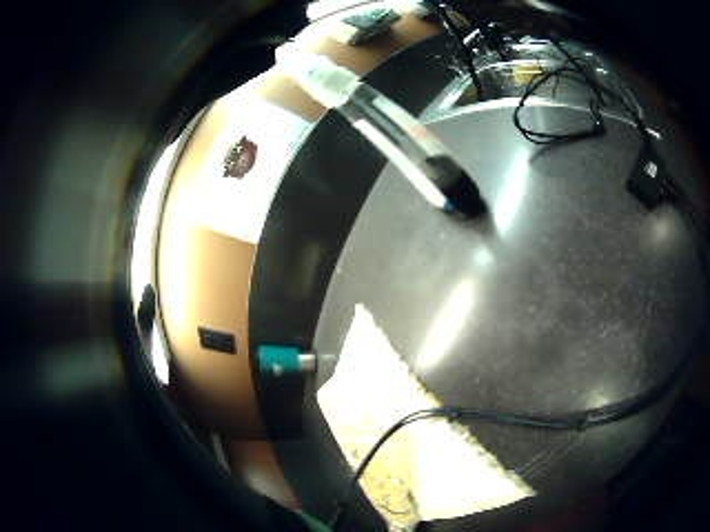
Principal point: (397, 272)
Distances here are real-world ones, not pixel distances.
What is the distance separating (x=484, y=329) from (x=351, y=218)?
1.334 feet

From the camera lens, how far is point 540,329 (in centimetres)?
11.2

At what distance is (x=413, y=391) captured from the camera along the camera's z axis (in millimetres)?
171

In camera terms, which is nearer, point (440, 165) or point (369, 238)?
point (440, 165)

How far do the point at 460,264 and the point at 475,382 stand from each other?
130mm

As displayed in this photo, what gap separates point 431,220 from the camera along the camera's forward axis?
244 millimetres

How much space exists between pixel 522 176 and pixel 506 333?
18.3 centimetres

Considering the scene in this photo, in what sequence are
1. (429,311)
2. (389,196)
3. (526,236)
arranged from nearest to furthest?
1. (526,236)
2. (429,311)
3. (389,196)

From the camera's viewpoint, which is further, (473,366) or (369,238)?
(369,238)

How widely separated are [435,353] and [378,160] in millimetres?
471

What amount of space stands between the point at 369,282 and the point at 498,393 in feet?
0.861

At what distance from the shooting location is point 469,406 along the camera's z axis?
0.426 feet

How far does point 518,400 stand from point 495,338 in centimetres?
6.5

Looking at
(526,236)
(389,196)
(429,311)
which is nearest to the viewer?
(526,236)

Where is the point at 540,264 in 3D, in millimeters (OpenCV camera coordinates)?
(134, -7, 126)

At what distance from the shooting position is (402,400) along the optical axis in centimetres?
17.2

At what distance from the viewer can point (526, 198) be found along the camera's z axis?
147 millimetres

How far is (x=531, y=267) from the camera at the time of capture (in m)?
0.132

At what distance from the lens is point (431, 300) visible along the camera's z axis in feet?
0.678

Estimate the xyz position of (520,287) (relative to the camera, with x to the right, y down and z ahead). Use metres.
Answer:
(0.117, 0.014, 0.136)

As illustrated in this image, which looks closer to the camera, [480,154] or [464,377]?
[464,377]

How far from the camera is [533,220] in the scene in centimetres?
13.8

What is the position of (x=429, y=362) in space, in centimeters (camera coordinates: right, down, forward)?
(3.8, 10.7, 18.1)
